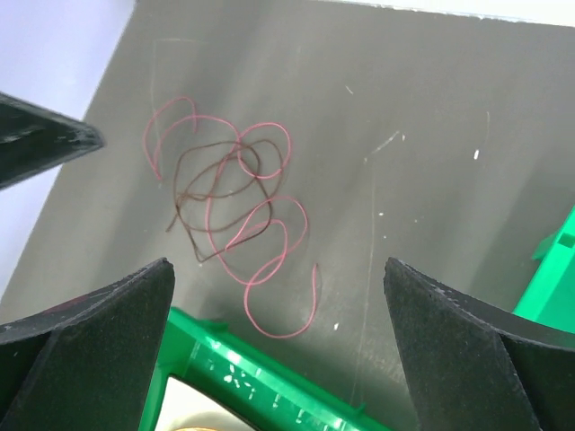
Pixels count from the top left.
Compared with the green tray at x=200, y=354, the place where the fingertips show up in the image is higher.
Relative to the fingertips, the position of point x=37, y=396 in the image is lower.
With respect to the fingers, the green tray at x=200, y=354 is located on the left.
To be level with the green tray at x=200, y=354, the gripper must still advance 4.5 centimeters.
